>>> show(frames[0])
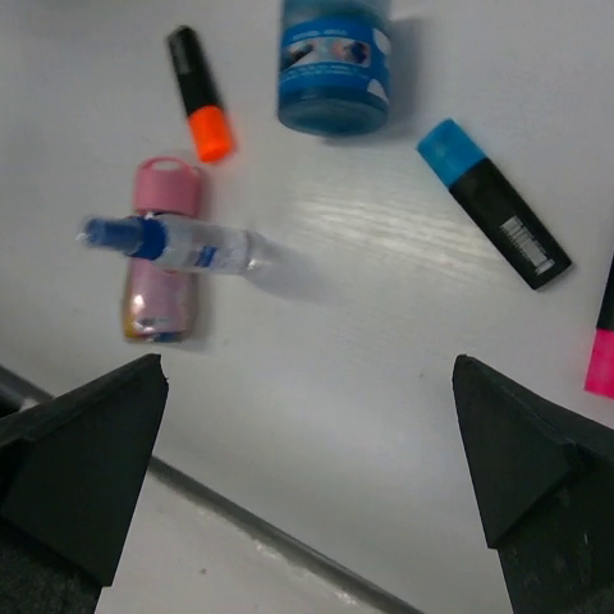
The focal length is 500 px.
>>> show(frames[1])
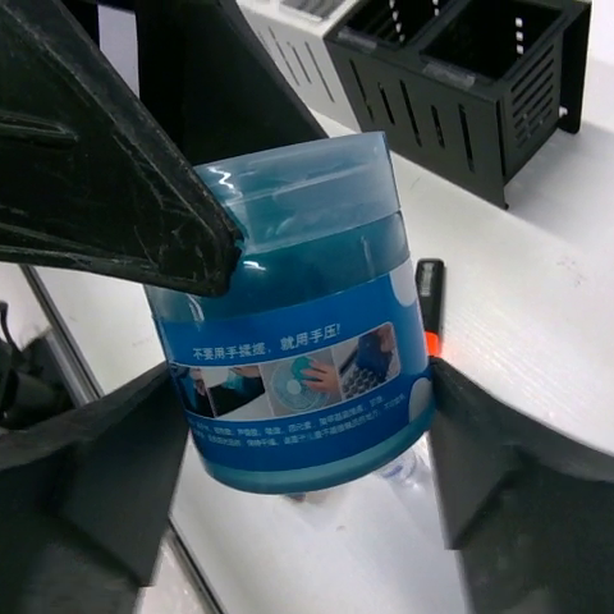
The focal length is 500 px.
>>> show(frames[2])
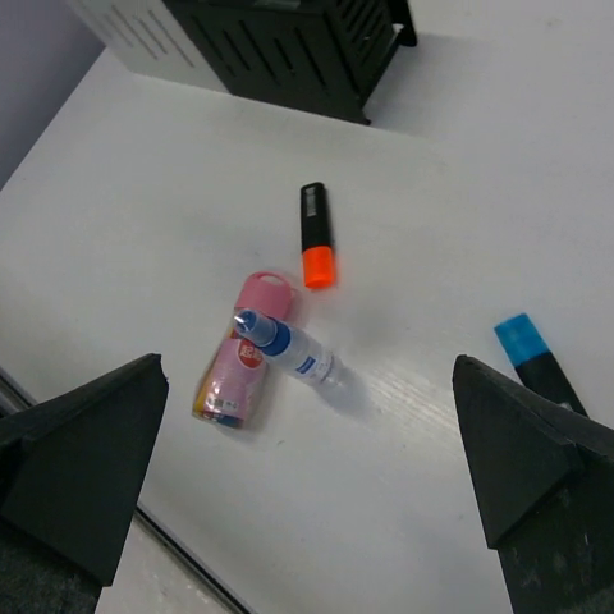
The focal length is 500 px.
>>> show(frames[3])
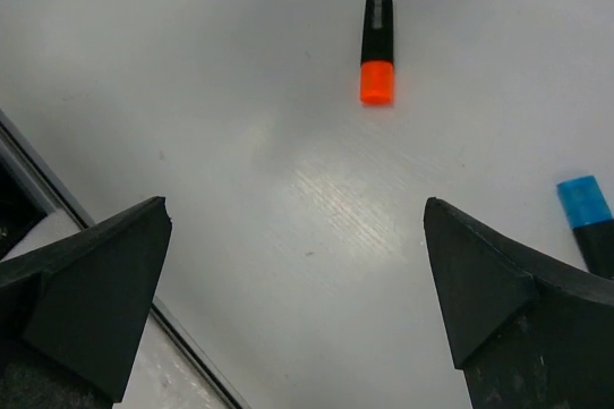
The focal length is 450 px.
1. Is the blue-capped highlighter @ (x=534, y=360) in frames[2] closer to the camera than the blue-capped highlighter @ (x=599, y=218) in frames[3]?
Nope
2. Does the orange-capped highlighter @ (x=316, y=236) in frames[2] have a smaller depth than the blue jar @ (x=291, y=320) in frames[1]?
Nope
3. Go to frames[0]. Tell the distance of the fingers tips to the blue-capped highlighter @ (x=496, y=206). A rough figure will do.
17 centimeters
